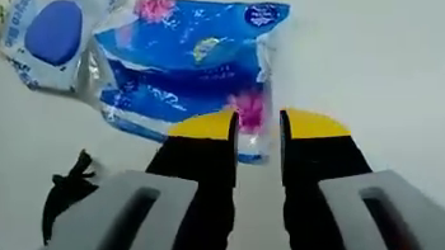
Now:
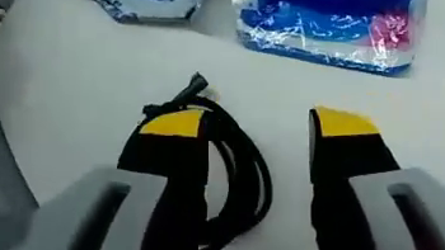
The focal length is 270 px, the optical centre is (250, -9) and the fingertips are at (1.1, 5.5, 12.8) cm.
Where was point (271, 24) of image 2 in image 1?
[130, 105]
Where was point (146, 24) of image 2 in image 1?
[49, 92]
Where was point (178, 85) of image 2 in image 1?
[72, 161]
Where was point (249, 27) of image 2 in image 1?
[112, 107]
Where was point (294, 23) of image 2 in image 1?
[150, 104]
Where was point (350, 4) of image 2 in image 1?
[197, 87]
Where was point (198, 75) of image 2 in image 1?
[84, 152]
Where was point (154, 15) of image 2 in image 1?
[50, 85]
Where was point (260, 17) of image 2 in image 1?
[121, 95]
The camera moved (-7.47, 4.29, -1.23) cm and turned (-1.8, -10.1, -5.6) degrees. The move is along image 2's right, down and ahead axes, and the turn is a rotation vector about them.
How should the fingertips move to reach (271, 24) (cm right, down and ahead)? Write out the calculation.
In image 1: (130, 105)
Lens distortion: too large to triangulate
Depth by eye ≈ 19.1 cm
Right of the camera = (x − centre x) × depth ÷ focal length = (271 − 250) × 19.1 ÷ 270 = 1.5 cm
Down from the camera = (y − centre y) × depth ÷ focal length = (24 − (-9)) × 19.1 ÷ 270 = 2.3 cm
Offset = (right, down, depth) − fingertips = (1.5, 2.3, 19.1) − (1.1, 5.5, 12.8) = (0.4, -3.2, 6.3) cm
Between the fingers? no
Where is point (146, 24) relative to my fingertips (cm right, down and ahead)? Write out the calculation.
In image 1: (49, 92)
Lens distortion: too large to triangulate
Depth by eye ≈ 24.6 cm
Right of the camera ≈ -10.0 cm
Down from the camera ≈ 3.2 cm
Offset = (right, down, depth) − fingertips = (-10.0, 3.2, 24.6) − (1.1, 5.5, 12.8) = (-11.1, -2.3, 11.8) cm
Between the fingers? no
